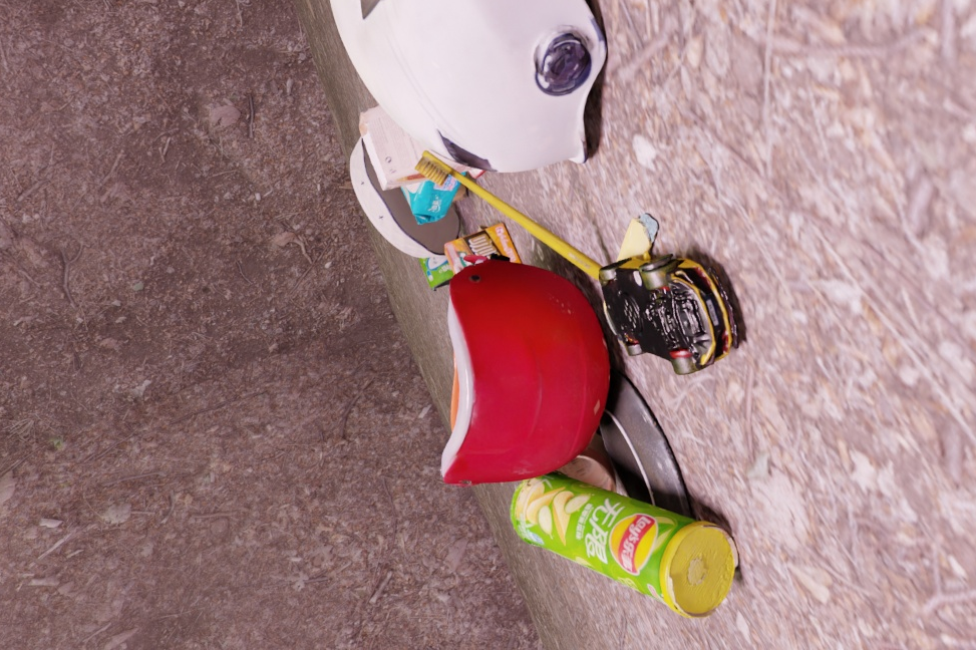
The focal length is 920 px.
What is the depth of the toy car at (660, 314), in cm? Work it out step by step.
Opposite edges: (603, 312), (736, 312)
Physical span across the view ≈ 8.6 cm
Span in pixels = 736 - 603 = 133 px
Distance = focal length * physical span / span in pixels = 920 * 8.6 / 133 = 59.5 cm
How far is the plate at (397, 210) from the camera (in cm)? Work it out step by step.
Opposite edges: (349, 159), (457, 236)
Physical span across the view ≈ 18.6 cm
Span in pixels = sqrt((457 - 349)^2 + (236 - 159)^2) = 133 px
Distance = focal length * physical span / span in pixels = 920 * 18.6 / 133 = 128.7 cm
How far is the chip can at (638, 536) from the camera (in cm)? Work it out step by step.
Opposite edges: (517, 485), (731, 585)
Physical span across the view ≈ 19.7 cm
Span in pixels = sqrt((731 - 517)^2 + (585 - 485)^2) = 236 px
Distance = focal length * physical span / span in pixels = 920 * 19.7 / 236 = 76.8 cm
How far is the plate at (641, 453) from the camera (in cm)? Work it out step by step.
Opposite edges: (615, 370), (680, 514)
Physical span across the view ≈ 14.4 cm
Span in pixels = sqrt((680 - 615)^2 + (514 - 370)^2) = 158 px
Distance = focal length * physical span / span in pixels = 920 * 14.4 / 158 = 83.8 cm
